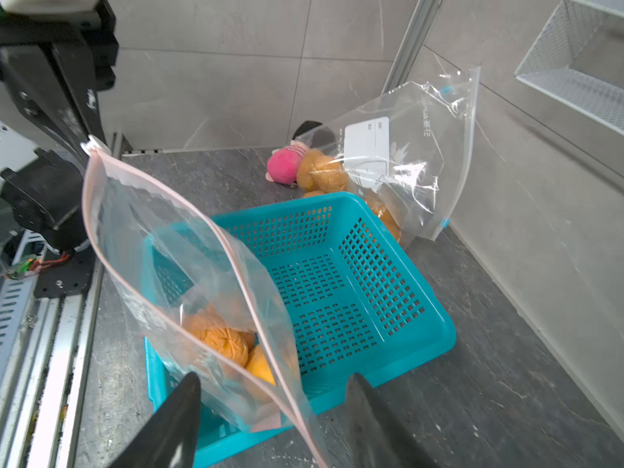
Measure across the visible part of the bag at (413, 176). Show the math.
True size ≈ 24.3 cm
Endpoints: (375, 98), (441, 231)
Size in the image = √((441 - 375)² + (231 - 98)²) = 148 px
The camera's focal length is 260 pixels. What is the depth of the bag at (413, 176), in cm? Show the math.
Depth = focal length · true size / size in the image = 260 · 24.3 / 148 = 42.7 cm
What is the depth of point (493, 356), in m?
0.419
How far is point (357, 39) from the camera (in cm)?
63.2
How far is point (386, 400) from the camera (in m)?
0.081
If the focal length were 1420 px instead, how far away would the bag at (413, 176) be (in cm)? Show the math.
Depth = focal length · true size / size in the image = 1420 · 24.3 / 148 = 233.1 cm
